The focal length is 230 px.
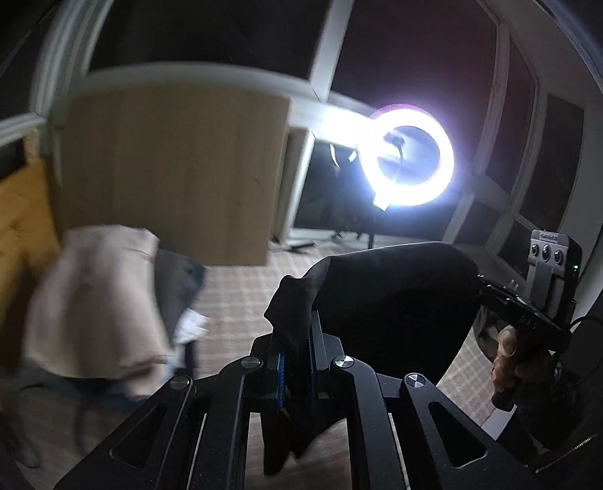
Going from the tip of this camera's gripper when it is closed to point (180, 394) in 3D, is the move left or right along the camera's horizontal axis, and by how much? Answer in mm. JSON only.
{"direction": "left", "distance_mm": 37}

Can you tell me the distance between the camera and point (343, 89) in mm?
534

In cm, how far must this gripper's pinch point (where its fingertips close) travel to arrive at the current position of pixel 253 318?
33.6

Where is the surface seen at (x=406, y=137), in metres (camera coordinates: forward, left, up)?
(0.598, -0.337, 0.365)

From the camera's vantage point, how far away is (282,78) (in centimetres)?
44.2

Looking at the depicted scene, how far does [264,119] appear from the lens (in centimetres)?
46.0

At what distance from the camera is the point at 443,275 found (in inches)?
6.65

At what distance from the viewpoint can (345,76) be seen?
1.680 ft

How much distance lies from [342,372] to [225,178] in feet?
1.636

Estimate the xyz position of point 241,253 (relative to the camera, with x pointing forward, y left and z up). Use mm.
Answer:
(570, 143, 1)

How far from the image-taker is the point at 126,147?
0.368m

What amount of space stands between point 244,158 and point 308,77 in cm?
27.4

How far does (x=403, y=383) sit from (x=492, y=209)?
5.527ft

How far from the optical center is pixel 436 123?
46.0 centimetres

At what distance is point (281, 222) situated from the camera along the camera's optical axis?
2.234ft

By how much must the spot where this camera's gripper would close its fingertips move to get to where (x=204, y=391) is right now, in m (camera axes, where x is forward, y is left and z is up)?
(-0.067, 0.031, -0.011)

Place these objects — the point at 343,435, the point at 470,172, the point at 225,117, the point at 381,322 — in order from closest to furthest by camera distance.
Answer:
the point at 381,322, the point at 343,435, the point at 225,117, the point at 470,172

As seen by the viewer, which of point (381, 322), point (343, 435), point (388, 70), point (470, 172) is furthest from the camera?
point (470, 172)

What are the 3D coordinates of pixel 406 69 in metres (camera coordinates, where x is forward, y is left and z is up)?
(0.528, -0.363, 0.624)

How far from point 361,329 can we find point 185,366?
29.8 cm

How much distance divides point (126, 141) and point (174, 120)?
123 mm

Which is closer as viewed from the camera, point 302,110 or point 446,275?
point 446,275

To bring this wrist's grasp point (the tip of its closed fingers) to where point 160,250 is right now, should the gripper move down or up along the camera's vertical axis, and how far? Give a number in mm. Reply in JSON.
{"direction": "up", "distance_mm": 42}

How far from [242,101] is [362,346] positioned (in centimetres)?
52.0

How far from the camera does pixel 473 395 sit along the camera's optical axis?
345 millimetres

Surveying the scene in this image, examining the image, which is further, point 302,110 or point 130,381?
point 302,110

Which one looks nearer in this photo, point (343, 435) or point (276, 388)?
point (276, 388)
